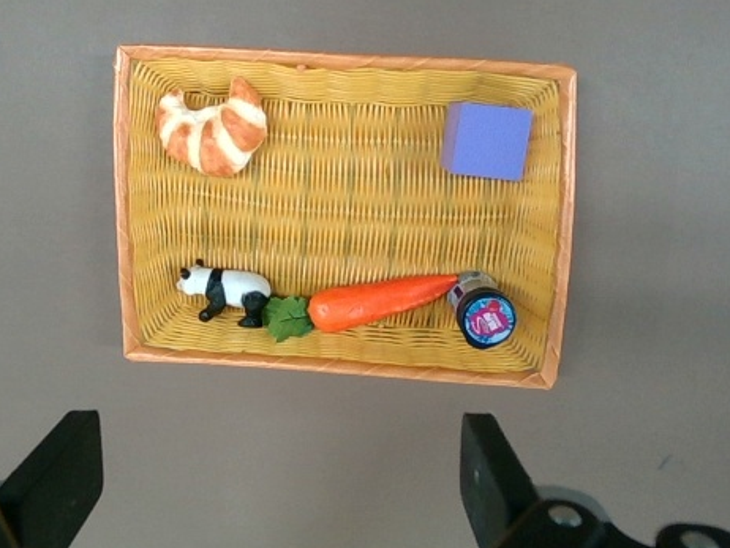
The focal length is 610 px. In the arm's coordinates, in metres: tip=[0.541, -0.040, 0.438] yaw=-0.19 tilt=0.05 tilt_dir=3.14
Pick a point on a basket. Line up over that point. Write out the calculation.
Basket: at (343, 199)
Spot straight below the gripper: (333, 238)
Error right in the picture ≈ 0.011 m
Error up in the picture ≈ 0.037 m
Picture right, in the arm's axes = (cos(yaw), sin(yaw)) = (cos(-0.19), sin(-0.19)) = (0.982, -0.189)
Picture up, in the arm's axes = (-sin(yaw), cos(yaw)) = (0.189, 0.982)
Move = error right * picture right + error up * picture up = 0.011 * (0.982, -0.189) + 0.037 * (0.189, 0.982) = (0.018, 0.034) m
Goal = tip + move = (0.541, -0.040) + (0.018, 0.034) = (0.559, -0.006) m
Distance to move = sqrt(0.018^2 + 0.034^2) = 0.038 m
Lined up already (within 0.02 m)? 0.038 >= 0.02, so no
